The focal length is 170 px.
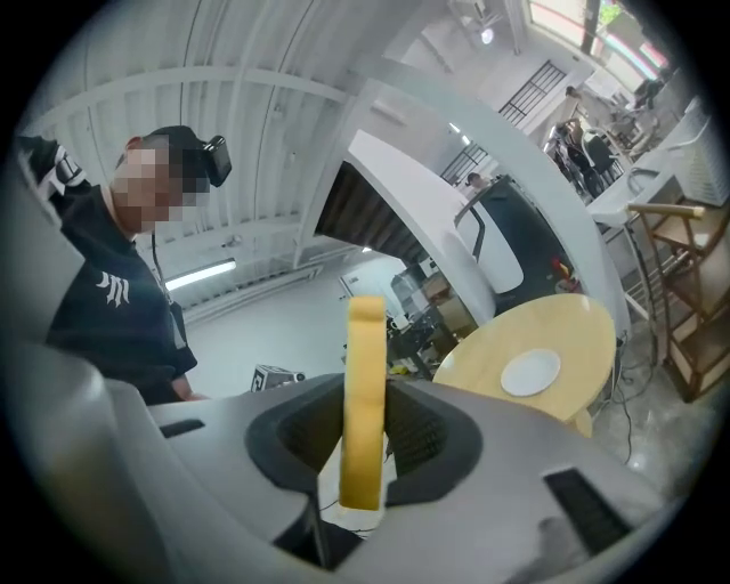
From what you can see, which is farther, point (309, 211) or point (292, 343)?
point (292, 343)

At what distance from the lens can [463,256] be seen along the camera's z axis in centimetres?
147.4

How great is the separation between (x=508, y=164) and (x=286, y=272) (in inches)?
137.55

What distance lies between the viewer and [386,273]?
15.503ft

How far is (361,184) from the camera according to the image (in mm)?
2027

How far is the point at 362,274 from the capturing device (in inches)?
170.07

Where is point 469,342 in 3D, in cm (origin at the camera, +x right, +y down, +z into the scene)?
(41.0, 20.8, 62.1)

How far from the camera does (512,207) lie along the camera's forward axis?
36.57 inches

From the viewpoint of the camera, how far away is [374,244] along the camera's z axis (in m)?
3.012

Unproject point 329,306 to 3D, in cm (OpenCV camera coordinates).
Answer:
(-78.2, 32.1, 353.3)

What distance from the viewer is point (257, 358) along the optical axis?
247.2 cm

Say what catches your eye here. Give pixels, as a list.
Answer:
- plate (532,373)
- slice (365,342)

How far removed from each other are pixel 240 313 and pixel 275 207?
196.3cm

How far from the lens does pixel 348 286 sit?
396.7 centimetres

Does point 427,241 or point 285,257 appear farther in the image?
point 285,257

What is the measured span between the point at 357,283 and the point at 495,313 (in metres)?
3.148

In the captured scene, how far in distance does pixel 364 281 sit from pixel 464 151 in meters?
5.348

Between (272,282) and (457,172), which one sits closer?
(272,282)
